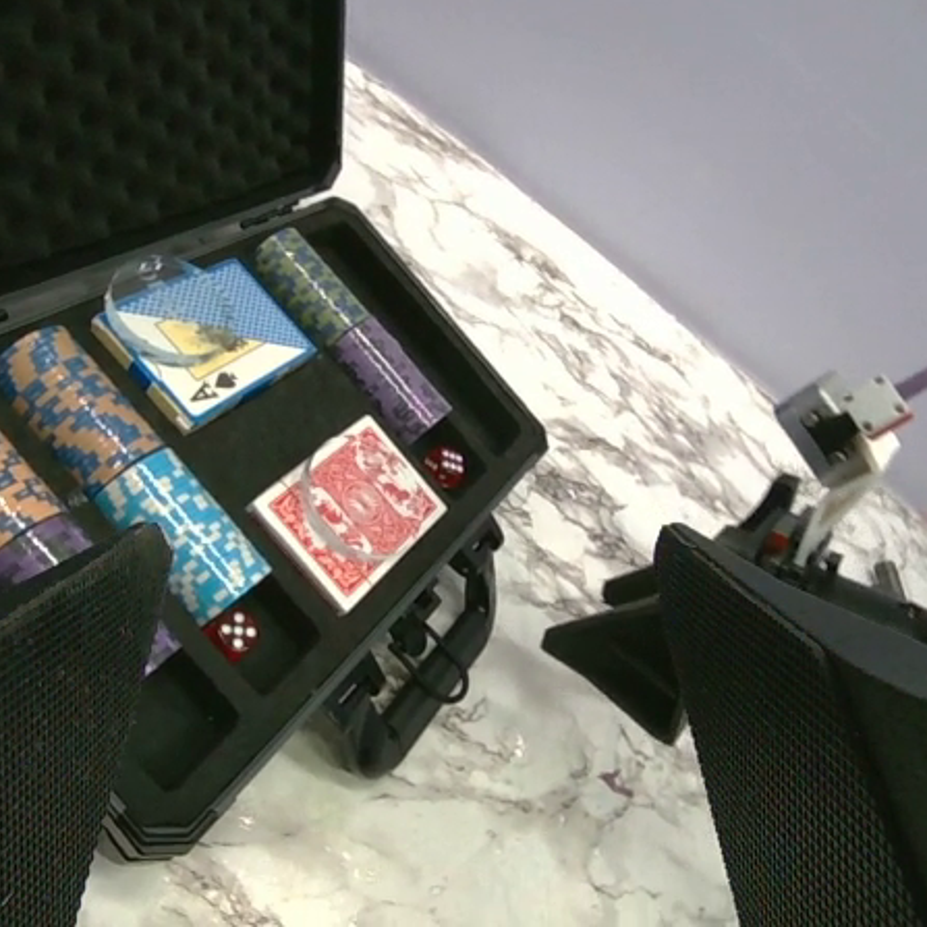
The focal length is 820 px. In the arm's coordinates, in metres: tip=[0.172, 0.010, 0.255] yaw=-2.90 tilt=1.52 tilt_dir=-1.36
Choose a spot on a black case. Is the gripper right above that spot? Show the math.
Black case: at (21, 113)
Going straight down, the gripper lands at: (62, 800)
Error right in the picture ~ -0.107 m
Error up in the picture ~ 0.238 m
Picture right, in the arm's axes = (cos(yaw), sin(yaw)) = (cos(-2.90), sin(-2.90)) = (-0.971, -0.239)
Picture up, in the arm's axes = (-sin(yaw), cos(yaw)) = (0.239, -0.971)
Move = error right * picture right + error up * picture up = -0.107 * (-0.971, -0.239) + 0.238 * (0.239, -0.971) = (0.161, -0.206) m
Target = tip + move = (0.172, 0.010) + (0.161, -0.206) = (0.333, -0.196) m
Distance to move = sqrt(0.161**2 + (-0.206)**2) = 0.261 m
Lined up (within 0.02 m)? 0.261 >= 0.02, so no
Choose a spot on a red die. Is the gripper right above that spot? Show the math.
Red die: at (235, 631)
Going straight down, the gripper lands at: (62, 800)
Error right in the picture ~ 0.041 m
Error up in the picture ~ 0.062 m
Picture right, in the arm's axes = (cos(yaw), sin(yaw)) = (cos(-2.90), sin(-2.90)) = (-0.971, -0.239)
Picture up, in the arm's axes = (-sin(yaw), cos(yaw)) = (0.239, -0.971)
Move = error right * picture right + error up * picture up = 0.041 * (-0.971, -0.239) + 0.062 * (0.239, -0.971) = (-0.025, -0.070) m
Target = tip + move = (0.172, 0.010) + (-0.025, -0.070) = (0.147, -0.060) m
Distance to move = sqrt((-0.025)**2 + (-0.070)**2) = 0.074 m
Lined up (within 0.02 m)? 0.074 >= 0.02, so no
